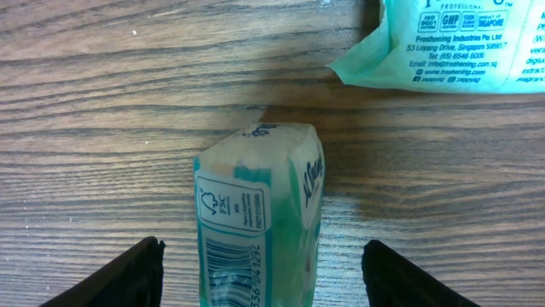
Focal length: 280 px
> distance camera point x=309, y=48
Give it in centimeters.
Roughly 9.8 cm.
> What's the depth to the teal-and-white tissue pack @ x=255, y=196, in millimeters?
The camera is 62 mm from the teal-and-white tissue pack @ x=255, y=196.
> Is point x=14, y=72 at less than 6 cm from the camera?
No
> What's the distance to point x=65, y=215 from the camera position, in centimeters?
13.6 cm, roughly.
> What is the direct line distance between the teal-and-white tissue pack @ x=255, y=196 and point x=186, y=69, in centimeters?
I'd say 6.8 cm.
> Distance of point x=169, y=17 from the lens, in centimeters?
The depth is 10.3 cm.
